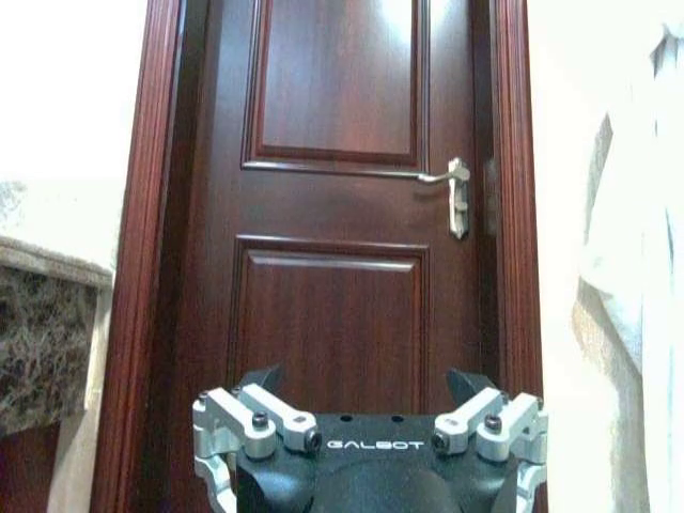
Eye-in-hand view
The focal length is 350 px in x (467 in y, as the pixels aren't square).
closer one (the spot at (207, 43), the towel at (641, 266)): The towel at (641, 266)
the spot at (448, 130) depth (from camera): 85.9 cm
est. distance the towel at (641, 266) to the spot at (207, 43): 107.4 cm
the spot at (118, 213) range from camera: 68.9 cm
viewer distance to the spot at (378, 445): 12.2 cm
